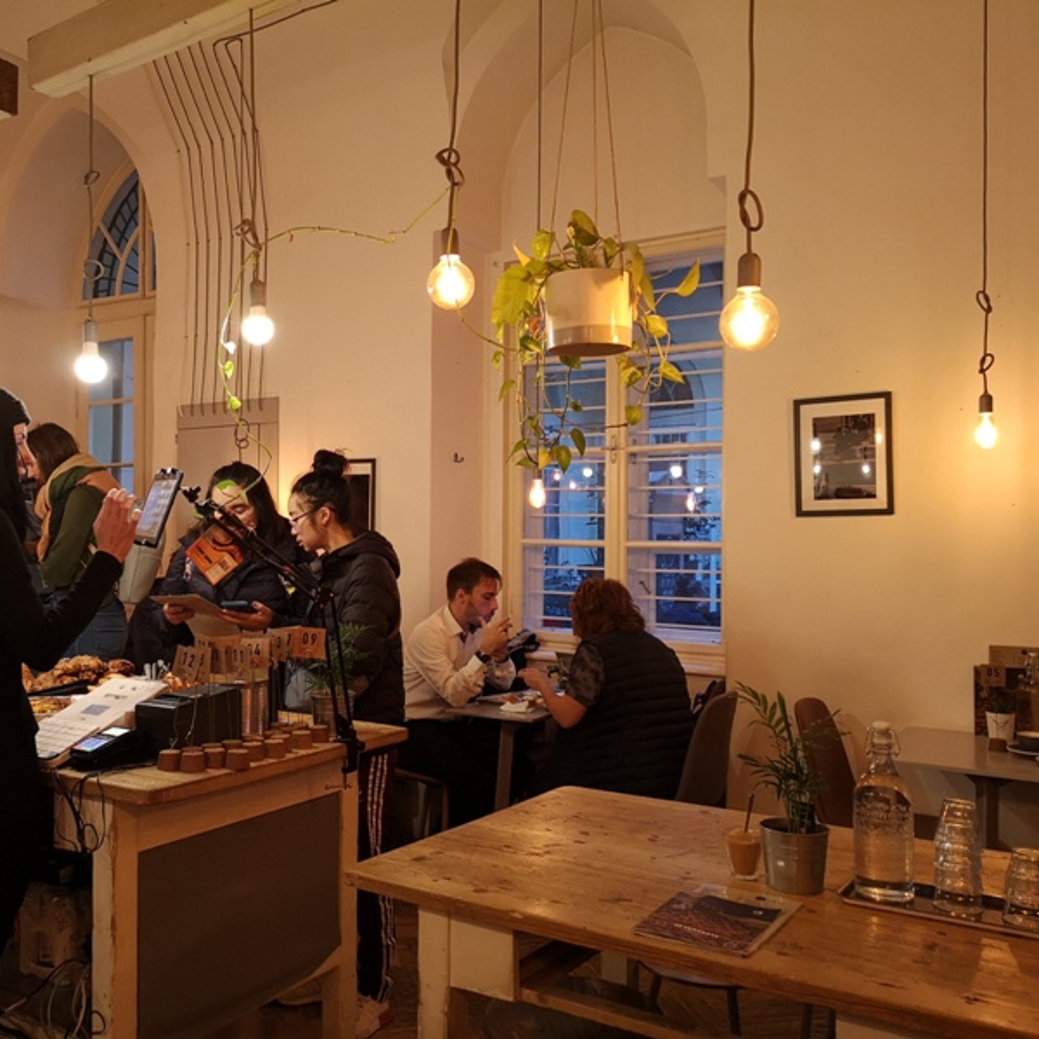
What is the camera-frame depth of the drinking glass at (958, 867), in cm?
177.4
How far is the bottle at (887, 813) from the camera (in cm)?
185.9
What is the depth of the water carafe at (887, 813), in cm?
185.9
